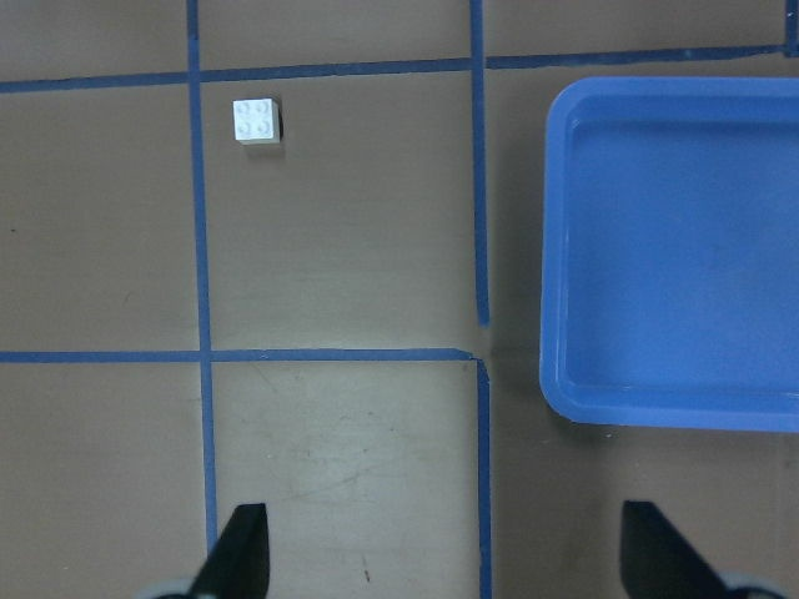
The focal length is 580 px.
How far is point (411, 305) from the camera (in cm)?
48.7
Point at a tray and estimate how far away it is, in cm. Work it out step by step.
Position in the image: (669, 302)
Opposite edges: (668, 425), (673, 77)
Apparent size = √((673 - 668)² + (425 - 77)²) = 348 px
Real size ≈ 26.3 cm
Depth = focal length × real size / apparent size = 580 × 26.3 / 348 = 43.8 cm
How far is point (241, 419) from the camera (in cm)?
50.5
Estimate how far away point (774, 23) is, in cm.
45.0
